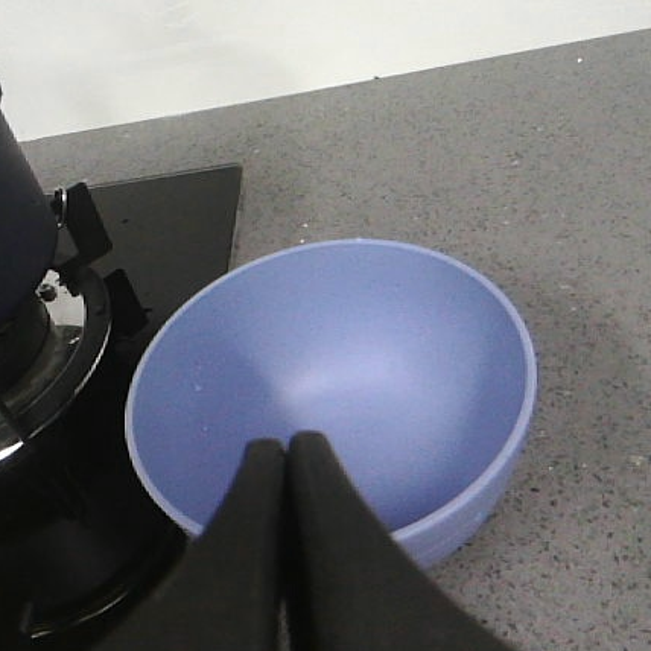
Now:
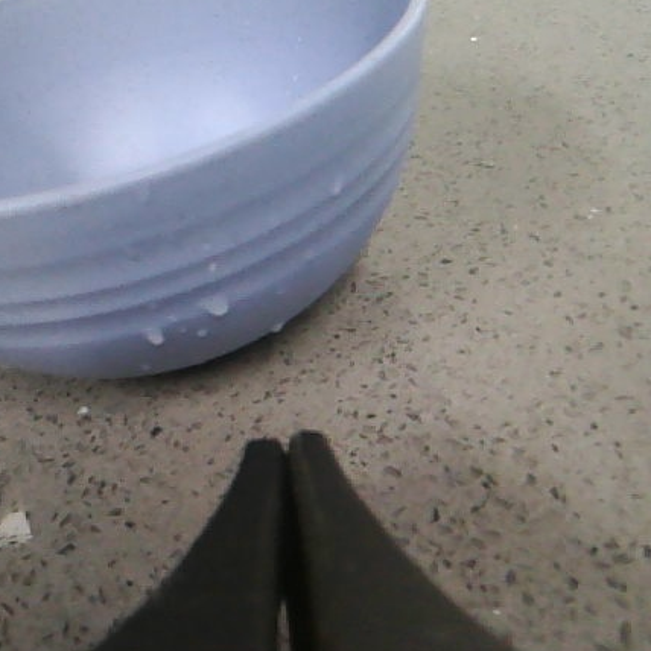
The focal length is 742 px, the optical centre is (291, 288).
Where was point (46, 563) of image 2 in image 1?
out of view
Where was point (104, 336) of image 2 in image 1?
hidden
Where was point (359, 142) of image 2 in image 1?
[494, 495]
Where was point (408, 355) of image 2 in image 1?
[508, 573]
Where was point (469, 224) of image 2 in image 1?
[551, 455]
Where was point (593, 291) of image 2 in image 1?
[634, 535]
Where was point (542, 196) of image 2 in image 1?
[604, 437]
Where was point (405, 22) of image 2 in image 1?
[524, 416]
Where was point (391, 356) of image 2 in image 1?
[497, 573]
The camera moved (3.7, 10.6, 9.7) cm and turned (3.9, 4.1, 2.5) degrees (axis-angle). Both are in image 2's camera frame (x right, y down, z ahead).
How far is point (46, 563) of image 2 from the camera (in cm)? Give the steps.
Match in image 1: out of view, so can't triangulate
Depth ≈ 15.3 cm
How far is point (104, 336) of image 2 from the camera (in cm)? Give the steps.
Match in image 1: hidden, so can't triangulate
Depth ≈ 14.1 cm
